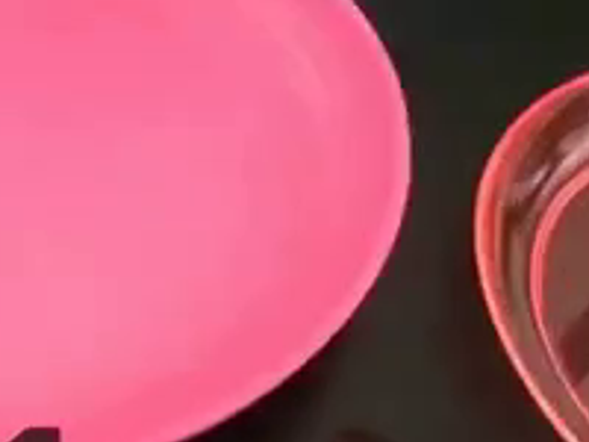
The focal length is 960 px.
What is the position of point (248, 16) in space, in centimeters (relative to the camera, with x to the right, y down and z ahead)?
(-1.3, -5.2, 24.9)

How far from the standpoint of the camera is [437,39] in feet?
0.973

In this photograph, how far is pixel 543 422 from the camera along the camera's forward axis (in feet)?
0.710

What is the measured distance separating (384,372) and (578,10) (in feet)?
0.508

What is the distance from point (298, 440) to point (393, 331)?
0.038m

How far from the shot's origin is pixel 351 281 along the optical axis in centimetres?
18.7

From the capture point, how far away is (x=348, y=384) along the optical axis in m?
0.212

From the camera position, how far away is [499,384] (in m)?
0.221

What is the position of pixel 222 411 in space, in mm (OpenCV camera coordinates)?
(-13, 33, 166)

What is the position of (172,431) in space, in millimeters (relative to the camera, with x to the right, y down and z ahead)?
(-21, 37, 163)

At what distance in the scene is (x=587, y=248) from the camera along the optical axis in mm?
249

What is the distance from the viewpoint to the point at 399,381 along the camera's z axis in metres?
0.215

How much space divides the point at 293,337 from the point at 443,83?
0.407 feet

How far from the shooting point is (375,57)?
0.745ft

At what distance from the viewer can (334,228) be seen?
21.0 centimetres

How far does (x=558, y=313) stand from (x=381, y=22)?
0.108 meters

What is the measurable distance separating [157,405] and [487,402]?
0.077m

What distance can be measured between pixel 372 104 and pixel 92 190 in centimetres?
6.7
